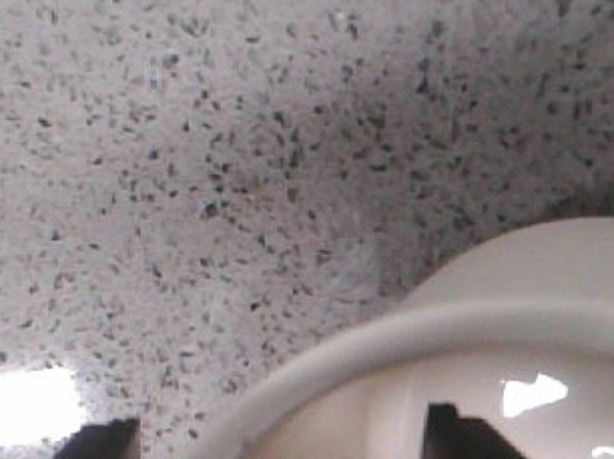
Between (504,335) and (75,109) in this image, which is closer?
(504,335)

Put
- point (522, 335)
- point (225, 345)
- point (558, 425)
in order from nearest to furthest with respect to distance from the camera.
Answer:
point (522, 335) → point (558, 425) → point (225, 345)

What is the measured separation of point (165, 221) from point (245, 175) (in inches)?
0.80

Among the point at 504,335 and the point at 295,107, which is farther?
the point at 295,107

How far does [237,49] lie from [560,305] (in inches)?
4.28

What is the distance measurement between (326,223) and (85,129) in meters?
0.054

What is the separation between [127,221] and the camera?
20.0cm

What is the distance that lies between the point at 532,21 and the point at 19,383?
0.131 meters

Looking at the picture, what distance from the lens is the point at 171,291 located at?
0.653 ft

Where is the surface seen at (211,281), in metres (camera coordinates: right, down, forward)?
(-0.019, 0.010, 0.196)

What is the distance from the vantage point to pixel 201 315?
197 mm

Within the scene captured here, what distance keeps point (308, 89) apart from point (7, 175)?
70 millimetres

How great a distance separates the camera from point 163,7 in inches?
7.49

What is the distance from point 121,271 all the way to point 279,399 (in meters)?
0.109

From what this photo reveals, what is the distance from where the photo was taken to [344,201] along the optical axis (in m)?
0.183

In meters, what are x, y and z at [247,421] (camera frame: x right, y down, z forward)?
(-0.006, 0.020, 0.101)

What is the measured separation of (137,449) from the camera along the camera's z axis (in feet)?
0.356

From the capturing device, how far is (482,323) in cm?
9.3

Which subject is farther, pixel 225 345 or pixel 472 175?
pixel 225 345

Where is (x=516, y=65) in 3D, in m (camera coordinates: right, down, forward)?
(0.035, -0.028, 0.169)

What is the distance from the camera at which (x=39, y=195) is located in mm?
207

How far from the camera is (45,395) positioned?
0.702 feet

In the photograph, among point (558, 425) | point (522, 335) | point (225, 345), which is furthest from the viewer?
point (225, 345)
